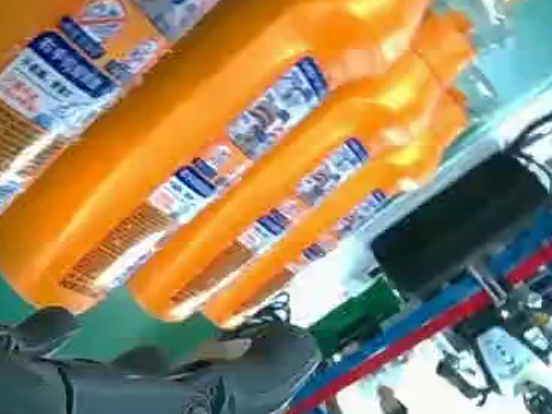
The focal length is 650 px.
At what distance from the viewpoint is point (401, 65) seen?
1.317 feet

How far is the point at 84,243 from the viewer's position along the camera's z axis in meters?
0.29

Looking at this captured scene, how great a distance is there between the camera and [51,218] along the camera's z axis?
0.28 meters

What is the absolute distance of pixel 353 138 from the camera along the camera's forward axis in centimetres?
40.7

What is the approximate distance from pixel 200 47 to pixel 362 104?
5.65 inches

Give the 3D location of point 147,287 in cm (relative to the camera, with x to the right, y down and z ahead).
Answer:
(-8.3, 5.2, 41.0)

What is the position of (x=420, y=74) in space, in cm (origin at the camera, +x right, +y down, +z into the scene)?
(8.3, -7.9, 40.6)

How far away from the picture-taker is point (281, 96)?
29.6 centimetres

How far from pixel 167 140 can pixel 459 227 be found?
747mm

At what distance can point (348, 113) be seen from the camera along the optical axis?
0.39 metres

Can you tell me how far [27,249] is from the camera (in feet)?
0.95

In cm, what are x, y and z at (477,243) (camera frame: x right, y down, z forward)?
(27.1, 5.1, 96.0)

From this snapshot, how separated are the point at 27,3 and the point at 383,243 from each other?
0.86m

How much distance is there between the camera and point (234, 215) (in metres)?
0.40

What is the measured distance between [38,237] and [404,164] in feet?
1.04

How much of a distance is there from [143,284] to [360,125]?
0.17 meters

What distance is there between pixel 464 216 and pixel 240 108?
2.400 feet

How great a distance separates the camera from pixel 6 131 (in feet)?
0.62
